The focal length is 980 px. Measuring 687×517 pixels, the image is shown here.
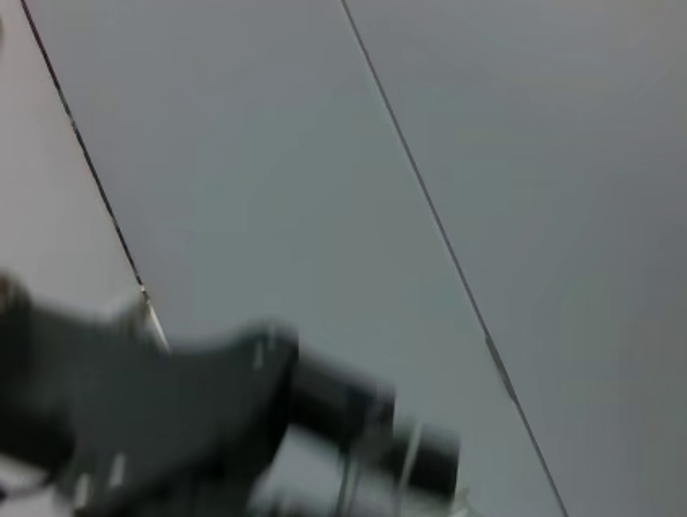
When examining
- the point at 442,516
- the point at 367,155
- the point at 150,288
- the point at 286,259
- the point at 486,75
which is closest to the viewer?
the point at 442,516

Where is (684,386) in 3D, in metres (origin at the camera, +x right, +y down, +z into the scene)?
(0.205, 0.077, 0.578)

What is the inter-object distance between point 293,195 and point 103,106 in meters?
0.270

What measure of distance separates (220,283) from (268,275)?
7.3 centimetres

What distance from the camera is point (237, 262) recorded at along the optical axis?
34.23 inches

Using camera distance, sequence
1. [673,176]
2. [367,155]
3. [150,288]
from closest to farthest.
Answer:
[673,176]
[367,155]
[150,288]

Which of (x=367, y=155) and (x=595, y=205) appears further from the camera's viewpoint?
(x=367, y=155)

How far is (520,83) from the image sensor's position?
616 mm

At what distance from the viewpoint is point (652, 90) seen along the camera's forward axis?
1.814ft

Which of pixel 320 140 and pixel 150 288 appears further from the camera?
pixel 150 288

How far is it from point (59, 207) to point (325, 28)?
376 millimetres

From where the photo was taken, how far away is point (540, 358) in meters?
0.652

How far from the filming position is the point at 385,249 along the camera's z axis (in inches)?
28.91

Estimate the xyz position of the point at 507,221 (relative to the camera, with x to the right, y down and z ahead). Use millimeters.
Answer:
(108, -24, 646)

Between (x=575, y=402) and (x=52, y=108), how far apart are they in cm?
61.9

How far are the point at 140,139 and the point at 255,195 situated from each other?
0.165m

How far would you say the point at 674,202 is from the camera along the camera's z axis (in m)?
0.557

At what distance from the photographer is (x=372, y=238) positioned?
29.20 inches

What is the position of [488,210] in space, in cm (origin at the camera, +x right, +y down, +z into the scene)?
(9.7, -3.2, 65.6)

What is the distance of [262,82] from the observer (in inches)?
31.16

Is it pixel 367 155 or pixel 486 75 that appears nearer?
pixel 486 75

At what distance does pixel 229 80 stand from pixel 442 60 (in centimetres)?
22.9

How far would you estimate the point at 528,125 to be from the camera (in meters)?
0.618
